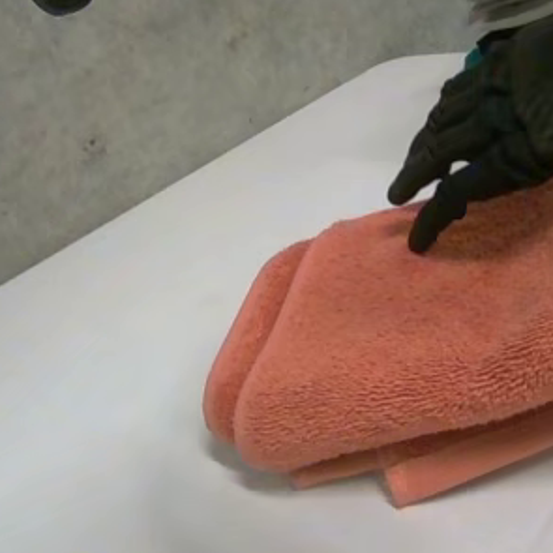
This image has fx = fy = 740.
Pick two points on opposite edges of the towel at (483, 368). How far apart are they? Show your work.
Actual size ≈ 10.3 cm
Edges: (434, 245), (521, 460)
Apparent size = √((521 − 434)² + (460 − 245)²) = 232 px
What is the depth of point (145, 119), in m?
0.755
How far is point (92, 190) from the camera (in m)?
0.716
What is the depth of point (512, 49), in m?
0.348
